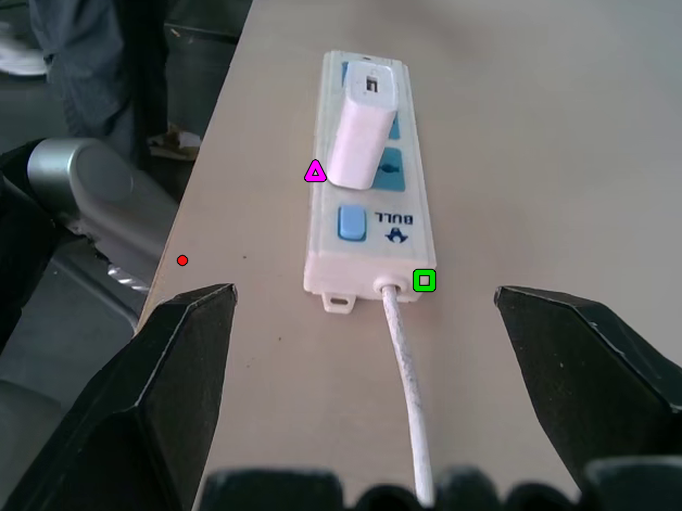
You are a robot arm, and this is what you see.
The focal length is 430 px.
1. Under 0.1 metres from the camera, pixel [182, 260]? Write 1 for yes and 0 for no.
0
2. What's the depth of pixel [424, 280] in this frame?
Along the camera's viewing axis, pixel [424, 280] is 0.19 metres out.
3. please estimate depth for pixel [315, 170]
Pixel [315, 170] lies at roughly 0.21 metres from the camera.
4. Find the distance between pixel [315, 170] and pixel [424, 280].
A straight line from pixel [315, 170] to pixel [424, 280] would be 0.08 metres long.
